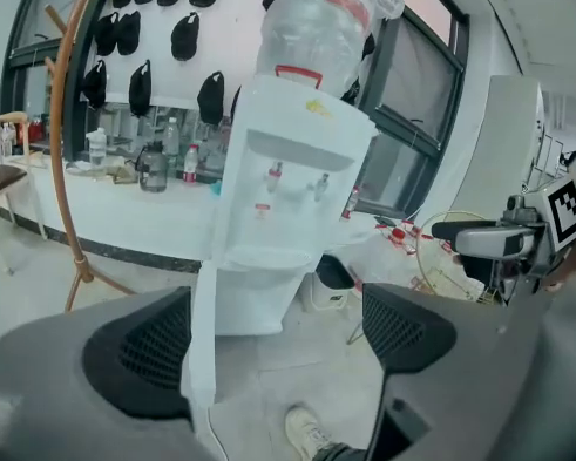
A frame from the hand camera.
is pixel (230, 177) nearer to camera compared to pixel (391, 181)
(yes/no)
Yes.
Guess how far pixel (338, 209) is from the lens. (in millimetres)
433
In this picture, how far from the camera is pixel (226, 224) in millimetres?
371
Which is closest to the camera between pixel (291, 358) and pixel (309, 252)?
pixel (309, 252)
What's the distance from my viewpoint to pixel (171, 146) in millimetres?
668
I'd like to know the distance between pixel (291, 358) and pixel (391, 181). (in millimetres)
1481
